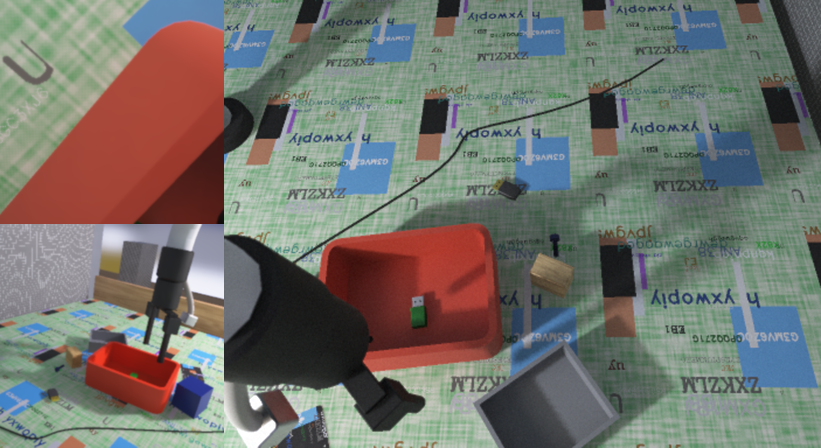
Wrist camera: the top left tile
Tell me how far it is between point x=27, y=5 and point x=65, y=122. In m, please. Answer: Best guess: 0.050 m.
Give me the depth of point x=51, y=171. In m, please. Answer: Close to 0.137 m.
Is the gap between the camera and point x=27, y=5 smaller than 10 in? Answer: Yes.
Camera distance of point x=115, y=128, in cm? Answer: I'd say 11.5 cm.
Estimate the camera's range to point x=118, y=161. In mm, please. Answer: The depth is 103 mm.
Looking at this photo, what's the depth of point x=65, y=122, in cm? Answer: I'd estimate 14.2 cm.
